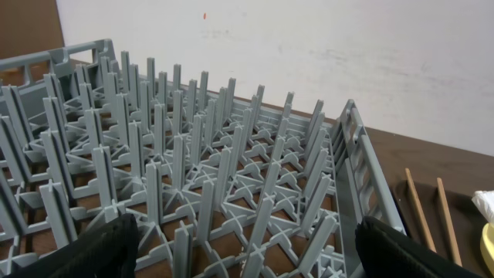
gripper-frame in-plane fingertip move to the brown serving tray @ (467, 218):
33 cm to the right and 20 cm down
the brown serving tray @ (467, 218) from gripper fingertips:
44 cm
